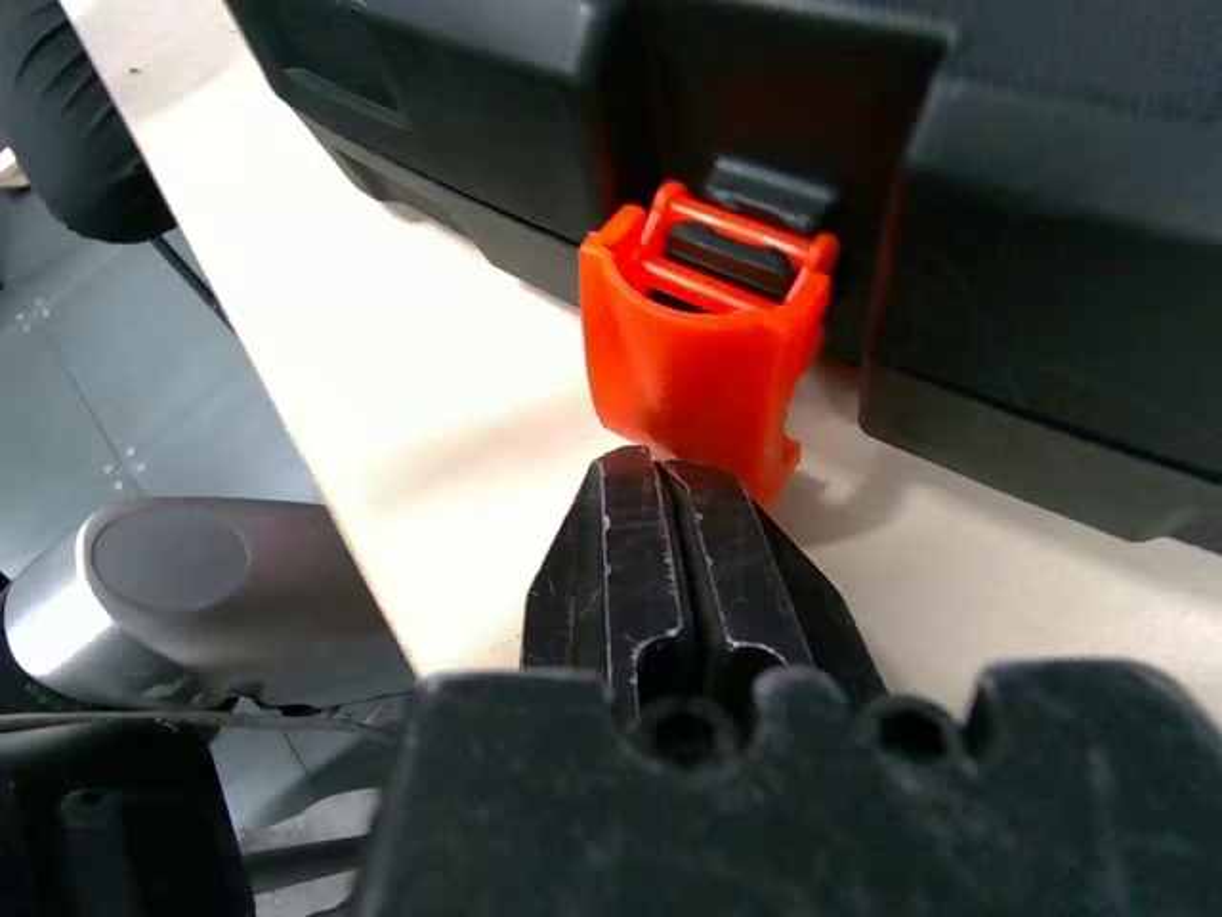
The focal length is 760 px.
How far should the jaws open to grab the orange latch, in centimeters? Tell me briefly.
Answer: Roughly 3.0 centimetres.
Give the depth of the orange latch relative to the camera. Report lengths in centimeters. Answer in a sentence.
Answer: It's roughly 9.5 centimetres from the lens.
